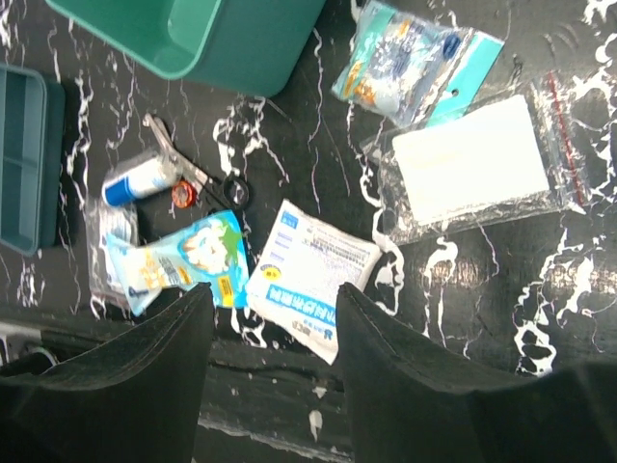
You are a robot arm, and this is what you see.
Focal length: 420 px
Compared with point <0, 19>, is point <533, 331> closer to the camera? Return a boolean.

True

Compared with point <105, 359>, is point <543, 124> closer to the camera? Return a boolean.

False

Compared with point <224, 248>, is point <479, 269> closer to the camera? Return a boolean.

True

